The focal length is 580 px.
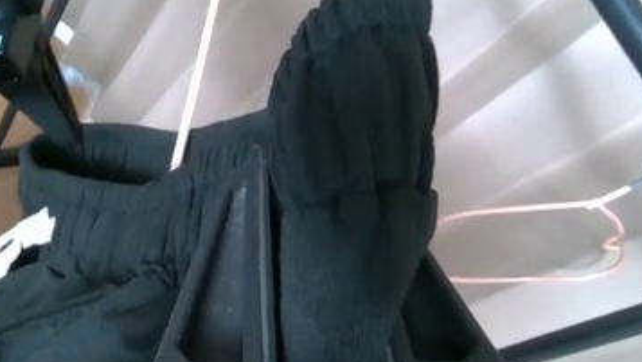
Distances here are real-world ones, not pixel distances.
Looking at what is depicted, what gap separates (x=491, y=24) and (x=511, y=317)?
383 mm

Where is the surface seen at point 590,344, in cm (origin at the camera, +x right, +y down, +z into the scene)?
(22.0, 13.5, 49.4)

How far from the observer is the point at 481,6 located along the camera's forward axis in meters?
0.76

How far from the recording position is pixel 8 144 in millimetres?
1266

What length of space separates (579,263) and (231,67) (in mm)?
663

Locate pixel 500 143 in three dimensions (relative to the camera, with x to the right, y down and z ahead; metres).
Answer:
(0.226, -0.048, 0.770)

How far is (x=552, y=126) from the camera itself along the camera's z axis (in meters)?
0.72

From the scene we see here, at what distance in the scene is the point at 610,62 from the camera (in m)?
0.66

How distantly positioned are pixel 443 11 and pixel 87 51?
0.96 meters

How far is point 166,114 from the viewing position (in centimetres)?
122.5

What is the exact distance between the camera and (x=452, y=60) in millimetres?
793

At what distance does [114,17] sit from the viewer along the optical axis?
1280 millimetres

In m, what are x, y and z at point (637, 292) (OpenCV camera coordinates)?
(0.353, 0.126, 0.684)

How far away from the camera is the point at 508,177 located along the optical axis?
2.532 ft

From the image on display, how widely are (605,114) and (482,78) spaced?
154 millimetres

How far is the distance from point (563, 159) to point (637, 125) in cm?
8.8

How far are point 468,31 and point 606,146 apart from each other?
0.22 m

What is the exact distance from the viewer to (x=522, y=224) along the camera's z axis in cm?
77.0
